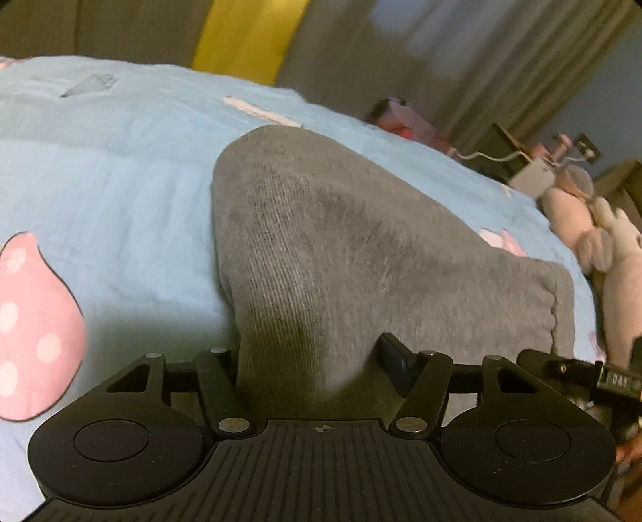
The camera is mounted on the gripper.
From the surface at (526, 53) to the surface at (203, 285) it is 58.7 in.
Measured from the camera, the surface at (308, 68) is 34.5 in away.
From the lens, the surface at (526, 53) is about 32.1 in away.
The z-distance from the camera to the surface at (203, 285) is 6.3 in.
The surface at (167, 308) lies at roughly 5.7 in from the camera.
